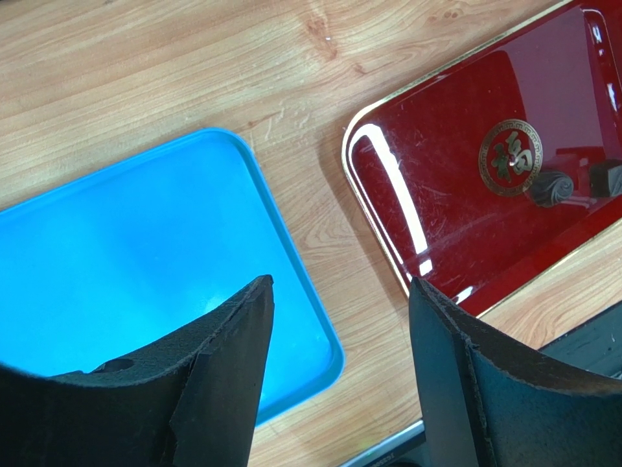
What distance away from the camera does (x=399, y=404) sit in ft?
1.039

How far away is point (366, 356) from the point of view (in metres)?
0.303

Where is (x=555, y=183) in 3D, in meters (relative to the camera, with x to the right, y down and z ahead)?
(0.177, -0.036, 0.291)

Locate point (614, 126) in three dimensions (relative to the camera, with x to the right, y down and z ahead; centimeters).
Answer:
(23.7, -8.4, 31.0)

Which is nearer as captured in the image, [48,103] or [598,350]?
[48,103]

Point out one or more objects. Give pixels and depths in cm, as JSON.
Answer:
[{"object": "blue tray", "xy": [117, 263], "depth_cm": 25.2}, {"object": "red tray", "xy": [468, 224], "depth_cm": 29.8}]

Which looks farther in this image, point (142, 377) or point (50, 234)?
point (50, 234)

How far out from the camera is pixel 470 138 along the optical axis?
0.939 feet

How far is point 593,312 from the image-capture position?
0.345m

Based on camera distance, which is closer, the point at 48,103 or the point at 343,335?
the point at 48,103

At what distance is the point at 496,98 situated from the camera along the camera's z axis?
0.285m

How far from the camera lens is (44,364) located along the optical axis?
25.3 centimetres

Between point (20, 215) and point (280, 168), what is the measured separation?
0.144 m

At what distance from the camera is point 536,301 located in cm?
32.8

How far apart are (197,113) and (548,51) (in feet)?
0.806

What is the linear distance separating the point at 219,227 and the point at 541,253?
0.793 feet

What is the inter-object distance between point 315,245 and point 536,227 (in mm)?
174

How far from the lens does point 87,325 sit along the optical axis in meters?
0.255
